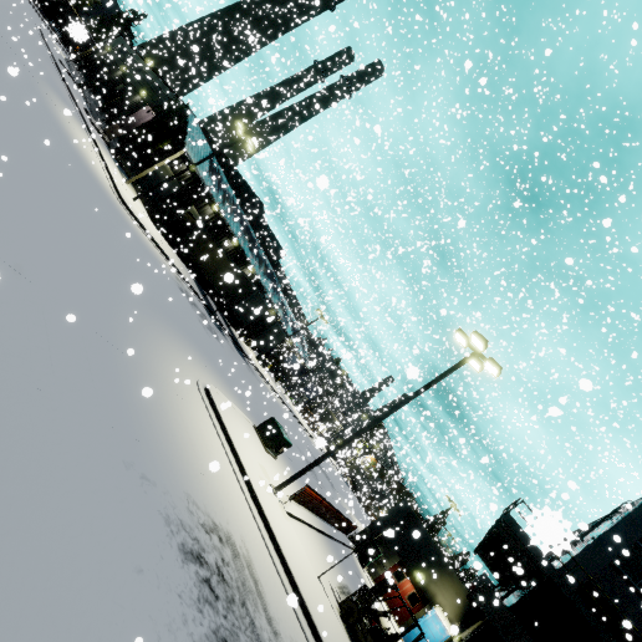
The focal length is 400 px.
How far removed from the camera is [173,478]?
8.50m

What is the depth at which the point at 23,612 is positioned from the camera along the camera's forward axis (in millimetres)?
3744

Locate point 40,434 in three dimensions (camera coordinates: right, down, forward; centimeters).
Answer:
(-390, 159, 552)

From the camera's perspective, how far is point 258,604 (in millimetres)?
8513

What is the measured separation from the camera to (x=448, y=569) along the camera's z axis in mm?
25980

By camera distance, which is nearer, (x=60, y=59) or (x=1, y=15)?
(x=1, y=15)

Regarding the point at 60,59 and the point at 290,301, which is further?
the point at 290,301

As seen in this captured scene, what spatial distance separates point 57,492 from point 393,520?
90.7 ft

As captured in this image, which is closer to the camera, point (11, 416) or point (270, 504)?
point (11, 416)

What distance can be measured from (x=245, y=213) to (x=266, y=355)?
26.1 metres

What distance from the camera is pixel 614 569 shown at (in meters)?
17.9

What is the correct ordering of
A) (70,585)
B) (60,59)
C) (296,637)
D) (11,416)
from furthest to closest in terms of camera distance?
(60,59)
(296,637)
(11,416)
(70,585)

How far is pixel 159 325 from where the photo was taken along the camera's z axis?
15.6 meters

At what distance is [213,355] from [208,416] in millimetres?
9289

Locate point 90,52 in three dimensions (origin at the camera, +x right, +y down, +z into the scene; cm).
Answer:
(-2990, -3457, 5354)

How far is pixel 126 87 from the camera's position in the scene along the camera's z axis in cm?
4334

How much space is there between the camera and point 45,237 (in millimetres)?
10260

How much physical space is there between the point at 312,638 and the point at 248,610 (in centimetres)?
340

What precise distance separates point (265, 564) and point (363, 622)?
568cm

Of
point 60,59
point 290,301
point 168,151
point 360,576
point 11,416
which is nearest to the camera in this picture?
point 11,416

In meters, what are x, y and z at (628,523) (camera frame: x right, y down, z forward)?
(14.85, 9.79, 18.60)

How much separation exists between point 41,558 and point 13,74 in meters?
7.72

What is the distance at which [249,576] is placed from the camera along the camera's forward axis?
8977 mm
